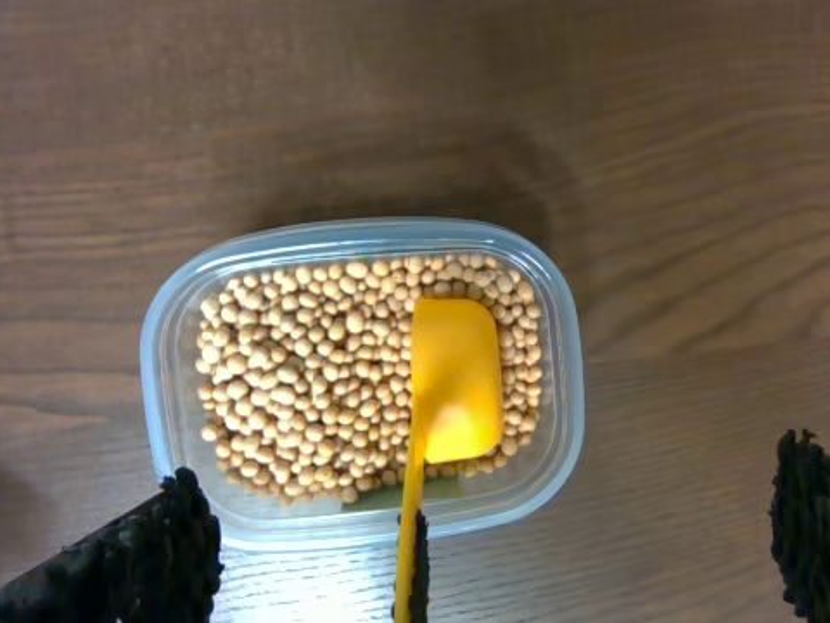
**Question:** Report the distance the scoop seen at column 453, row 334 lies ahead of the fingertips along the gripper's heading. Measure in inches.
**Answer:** Around 4.7 inches

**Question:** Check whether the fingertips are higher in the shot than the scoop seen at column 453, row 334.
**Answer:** No

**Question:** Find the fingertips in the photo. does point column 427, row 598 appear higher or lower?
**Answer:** Lower

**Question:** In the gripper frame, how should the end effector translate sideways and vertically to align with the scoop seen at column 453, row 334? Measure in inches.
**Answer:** 0.3 inches left, 1.0 inches down

